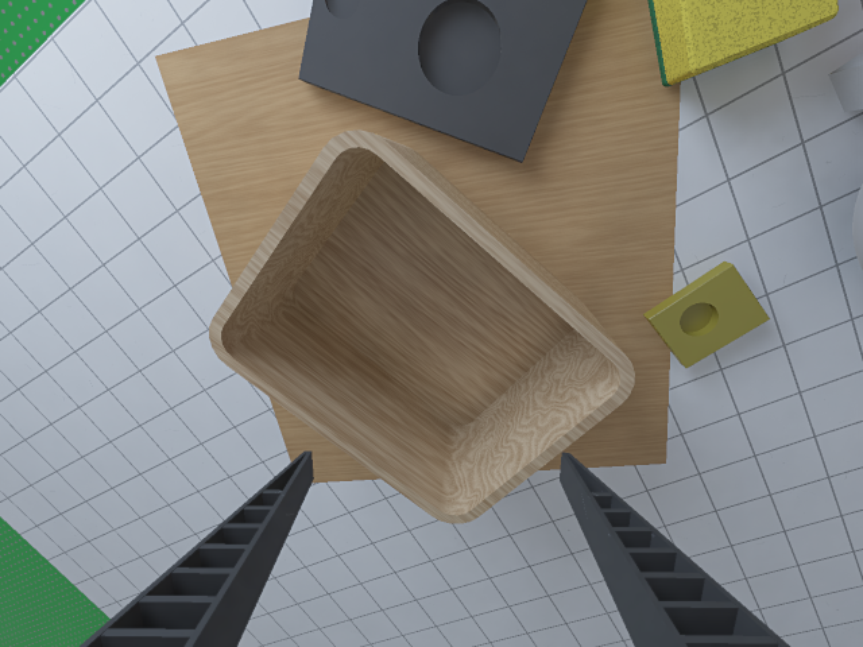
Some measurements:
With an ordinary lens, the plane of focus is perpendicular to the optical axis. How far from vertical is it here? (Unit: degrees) 69°
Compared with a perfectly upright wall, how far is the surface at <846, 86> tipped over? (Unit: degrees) 0°
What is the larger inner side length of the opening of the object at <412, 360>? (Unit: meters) 0.180 m
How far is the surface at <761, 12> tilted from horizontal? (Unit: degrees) 0°
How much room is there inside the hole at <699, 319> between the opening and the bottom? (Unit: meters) 0.008 m
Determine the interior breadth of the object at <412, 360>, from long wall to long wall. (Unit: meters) 0.137 m
